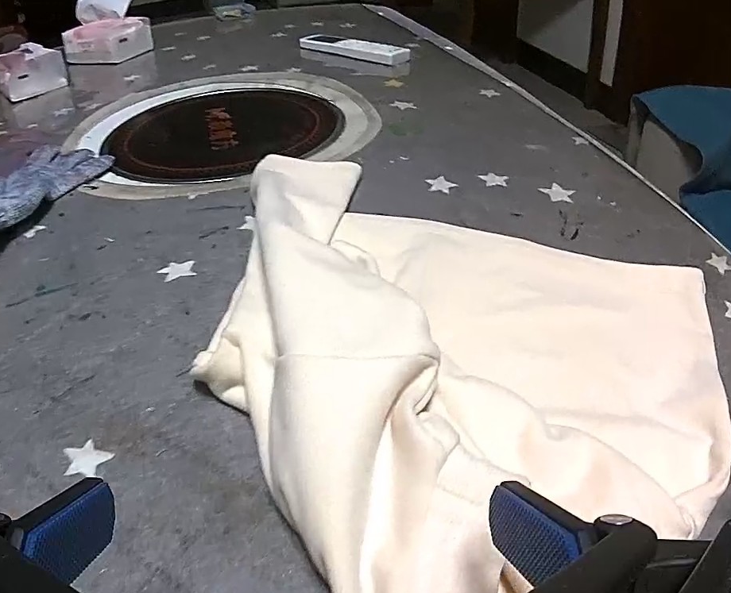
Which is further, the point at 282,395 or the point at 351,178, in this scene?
the point at 351,178

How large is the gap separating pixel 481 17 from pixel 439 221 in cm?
326.8

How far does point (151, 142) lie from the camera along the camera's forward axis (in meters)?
0.54

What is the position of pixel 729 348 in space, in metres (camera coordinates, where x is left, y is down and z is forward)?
(-0.225, 0.027, 0.313)

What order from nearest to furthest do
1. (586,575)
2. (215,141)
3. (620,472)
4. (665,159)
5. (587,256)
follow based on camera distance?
1. (586,575)
2. (620,472)
3. (587,256)
4. (215,141)
5. (665,159)

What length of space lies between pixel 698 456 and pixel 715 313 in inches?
5.60

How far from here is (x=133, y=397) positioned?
273 millimetres

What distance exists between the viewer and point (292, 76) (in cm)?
67.8

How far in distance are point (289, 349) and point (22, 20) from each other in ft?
15.87

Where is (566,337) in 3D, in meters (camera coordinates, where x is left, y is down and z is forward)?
(-0.108, 0.021, 0.304)

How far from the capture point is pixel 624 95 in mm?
2364

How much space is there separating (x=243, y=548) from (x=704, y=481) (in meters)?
0.20

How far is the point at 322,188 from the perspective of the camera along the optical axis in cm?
41.8

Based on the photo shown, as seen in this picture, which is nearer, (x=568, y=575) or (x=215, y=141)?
(x=568, y=575)

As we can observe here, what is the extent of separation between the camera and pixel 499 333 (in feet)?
1.00

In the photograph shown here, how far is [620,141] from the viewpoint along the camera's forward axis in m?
2.24

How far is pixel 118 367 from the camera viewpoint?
0.948 feet
